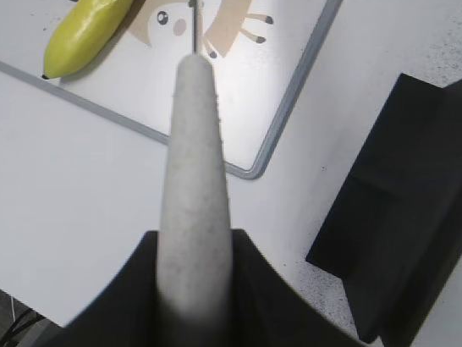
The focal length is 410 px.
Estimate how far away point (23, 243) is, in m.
0.395
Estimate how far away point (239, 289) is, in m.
0.091
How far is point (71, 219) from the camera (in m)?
0.381
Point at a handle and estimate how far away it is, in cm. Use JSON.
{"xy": [197, 158], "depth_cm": 10.8}
